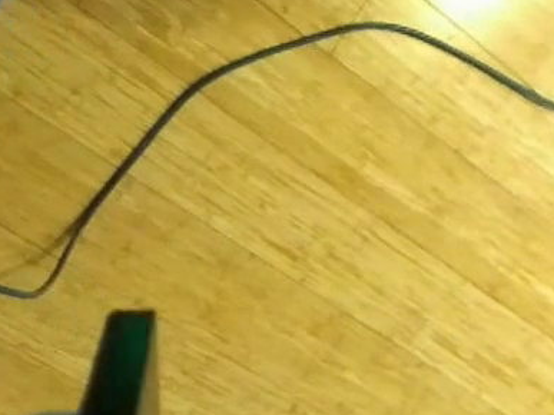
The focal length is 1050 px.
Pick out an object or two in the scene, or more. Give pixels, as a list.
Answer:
- black cable (209, 73)

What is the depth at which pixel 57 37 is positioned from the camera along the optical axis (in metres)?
1.410

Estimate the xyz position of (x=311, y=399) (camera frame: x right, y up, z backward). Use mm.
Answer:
(54, -309, -1672)

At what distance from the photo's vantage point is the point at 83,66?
4.690 feet

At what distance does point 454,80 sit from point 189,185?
0.455 meters

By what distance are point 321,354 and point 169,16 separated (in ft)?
1.906

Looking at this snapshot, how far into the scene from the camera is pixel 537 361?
183.0cm

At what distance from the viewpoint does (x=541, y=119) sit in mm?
1732

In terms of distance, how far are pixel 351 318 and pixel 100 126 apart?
512 mm

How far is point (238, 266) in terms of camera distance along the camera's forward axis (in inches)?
62.12

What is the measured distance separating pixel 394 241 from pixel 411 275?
0.230 feet

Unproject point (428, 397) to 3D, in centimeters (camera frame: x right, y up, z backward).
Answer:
(25.3, -31.9, -175.9)

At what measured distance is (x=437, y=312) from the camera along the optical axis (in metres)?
1.730

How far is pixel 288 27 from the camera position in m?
1.525

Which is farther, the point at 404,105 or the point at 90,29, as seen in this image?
the point at 404,105

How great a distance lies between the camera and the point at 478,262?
1742mm
